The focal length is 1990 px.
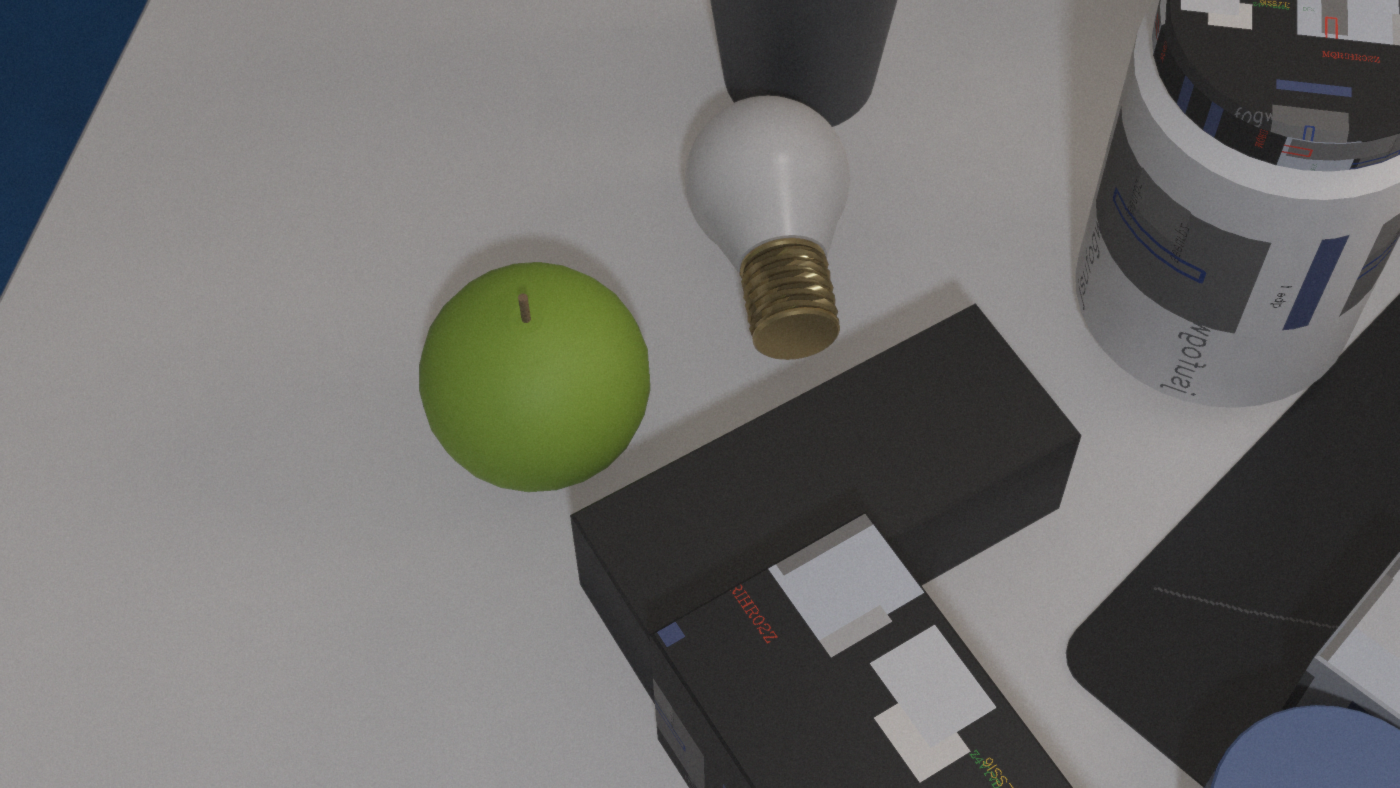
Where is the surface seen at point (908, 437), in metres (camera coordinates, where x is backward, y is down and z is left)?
(-0.522, 0.011, -0.055)

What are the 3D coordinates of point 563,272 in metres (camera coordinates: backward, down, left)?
(-0.539, -0.033, 0.037)

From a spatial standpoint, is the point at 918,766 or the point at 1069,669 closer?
the point at 918,766

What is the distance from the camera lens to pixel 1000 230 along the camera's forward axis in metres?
0.609

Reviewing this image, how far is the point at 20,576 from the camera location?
0.552 m

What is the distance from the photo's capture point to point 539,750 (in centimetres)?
52.4

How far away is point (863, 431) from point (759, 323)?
0.053m

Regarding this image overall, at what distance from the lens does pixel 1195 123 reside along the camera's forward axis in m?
0.486

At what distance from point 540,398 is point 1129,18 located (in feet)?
0.846

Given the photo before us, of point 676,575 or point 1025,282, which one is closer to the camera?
point 676,575

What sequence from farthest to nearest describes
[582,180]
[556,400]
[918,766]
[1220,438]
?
[582,180]
[1220,438]
[556,400]
[918,766]

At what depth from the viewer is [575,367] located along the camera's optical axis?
20.51 inches

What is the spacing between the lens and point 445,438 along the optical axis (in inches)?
21.03

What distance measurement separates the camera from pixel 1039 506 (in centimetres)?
54.8

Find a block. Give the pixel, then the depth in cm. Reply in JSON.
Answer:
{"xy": [826, 461], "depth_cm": 51.9}

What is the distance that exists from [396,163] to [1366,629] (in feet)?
1.046

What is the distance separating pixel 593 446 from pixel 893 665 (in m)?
0.112

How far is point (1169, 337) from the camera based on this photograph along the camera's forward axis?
21.57 inches
